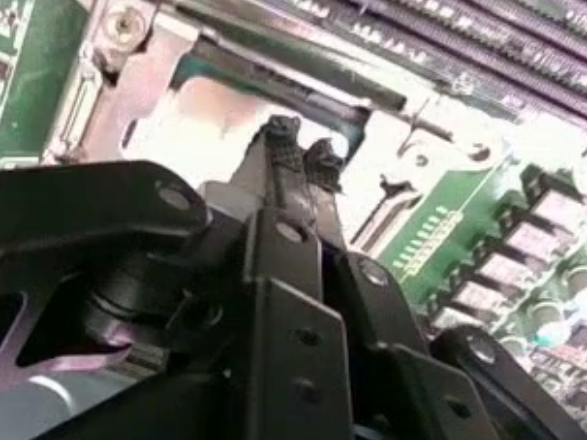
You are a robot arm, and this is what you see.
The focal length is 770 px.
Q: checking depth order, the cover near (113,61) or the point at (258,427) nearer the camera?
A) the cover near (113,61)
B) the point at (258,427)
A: B
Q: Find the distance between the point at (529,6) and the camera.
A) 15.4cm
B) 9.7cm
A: A
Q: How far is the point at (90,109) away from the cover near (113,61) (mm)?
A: 12mm
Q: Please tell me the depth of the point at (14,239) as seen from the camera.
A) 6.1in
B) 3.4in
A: B
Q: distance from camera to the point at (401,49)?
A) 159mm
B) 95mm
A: A
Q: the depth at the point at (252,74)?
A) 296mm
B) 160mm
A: B
